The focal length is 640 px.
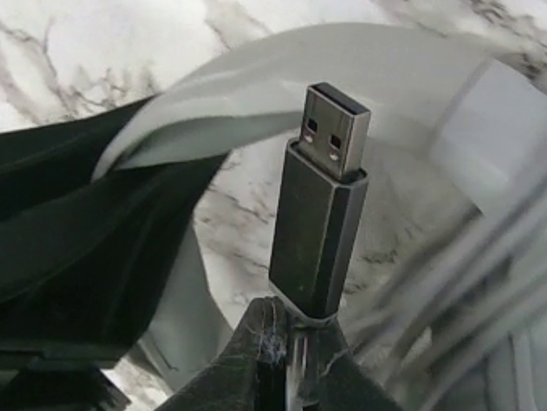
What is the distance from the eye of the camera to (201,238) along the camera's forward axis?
297mm

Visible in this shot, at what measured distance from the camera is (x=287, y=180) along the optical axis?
116mm

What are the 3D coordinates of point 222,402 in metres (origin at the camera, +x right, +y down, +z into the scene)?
(-0.007, 0.027, 0.087)

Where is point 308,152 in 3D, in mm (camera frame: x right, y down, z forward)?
(6, -9, 112)

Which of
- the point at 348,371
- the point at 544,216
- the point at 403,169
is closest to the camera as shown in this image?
the point at 348,371

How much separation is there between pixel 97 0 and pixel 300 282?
21.1 cm

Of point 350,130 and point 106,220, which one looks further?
point 106,220

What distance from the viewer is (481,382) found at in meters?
0.14

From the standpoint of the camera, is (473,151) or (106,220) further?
(106,220)

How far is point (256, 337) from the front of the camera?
4.63 inches

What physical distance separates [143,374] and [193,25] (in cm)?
19.0

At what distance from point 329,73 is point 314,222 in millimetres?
43

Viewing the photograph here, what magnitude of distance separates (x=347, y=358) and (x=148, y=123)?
0.09 metres

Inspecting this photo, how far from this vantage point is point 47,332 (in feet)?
0.54

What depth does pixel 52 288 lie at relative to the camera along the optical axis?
6.74 inches

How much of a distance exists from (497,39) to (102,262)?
139mm

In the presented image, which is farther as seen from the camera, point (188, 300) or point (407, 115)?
point (188, 300)

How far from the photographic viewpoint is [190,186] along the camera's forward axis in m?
0.21

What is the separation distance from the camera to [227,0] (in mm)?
252

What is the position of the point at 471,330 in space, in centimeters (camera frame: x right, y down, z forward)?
(4.7, 3.0, 14.6)

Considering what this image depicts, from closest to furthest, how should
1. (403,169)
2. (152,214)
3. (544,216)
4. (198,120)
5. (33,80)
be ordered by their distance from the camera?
(544,216), (198,120), (152,214), (403,169), (33,80)

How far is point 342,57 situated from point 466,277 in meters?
0.06

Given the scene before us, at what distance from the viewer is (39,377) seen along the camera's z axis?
0.570ft
